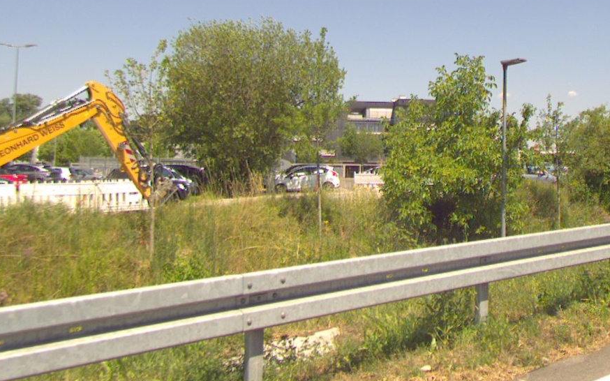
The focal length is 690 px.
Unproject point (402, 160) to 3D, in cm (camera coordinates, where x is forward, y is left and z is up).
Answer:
(1767, -252, 74)

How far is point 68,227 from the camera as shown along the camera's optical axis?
12.7 m

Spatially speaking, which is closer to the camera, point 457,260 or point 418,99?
point 457,260

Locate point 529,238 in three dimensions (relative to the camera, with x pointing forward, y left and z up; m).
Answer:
(17.65, -5.84, -1.23)

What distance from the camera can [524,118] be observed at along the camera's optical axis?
16.0 meters

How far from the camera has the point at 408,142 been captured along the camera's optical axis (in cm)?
1660

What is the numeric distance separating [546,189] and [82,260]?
1419cm

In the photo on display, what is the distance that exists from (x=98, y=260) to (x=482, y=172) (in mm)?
8646

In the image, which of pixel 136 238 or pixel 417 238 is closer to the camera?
pixel 136 238

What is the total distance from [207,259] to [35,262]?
2.87 m

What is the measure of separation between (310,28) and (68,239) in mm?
24574

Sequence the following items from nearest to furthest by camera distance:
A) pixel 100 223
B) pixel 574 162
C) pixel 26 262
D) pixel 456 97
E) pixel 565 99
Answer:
pixel 26 262 → pixel 100 223 → pixel 456 97 → pixel 565 99 → pixel 574 162

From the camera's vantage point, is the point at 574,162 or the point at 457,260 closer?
the point at 457,260

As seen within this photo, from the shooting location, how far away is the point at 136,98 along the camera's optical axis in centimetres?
1287

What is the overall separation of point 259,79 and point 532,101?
64.0 ft

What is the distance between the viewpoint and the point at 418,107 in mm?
17960

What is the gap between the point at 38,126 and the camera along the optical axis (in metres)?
17.1

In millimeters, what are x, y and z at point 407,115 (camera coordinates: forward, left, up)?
(17114, -2593, 1797)

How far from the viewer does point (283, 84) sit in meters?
31.5

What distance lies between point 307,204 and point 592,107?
471 inches

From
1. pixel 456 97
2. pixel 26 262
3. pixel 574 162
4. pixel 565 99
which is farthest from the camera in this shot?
pixel 574 162

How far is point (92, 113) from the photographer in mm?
17890

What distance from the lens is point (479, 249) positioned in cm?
1723
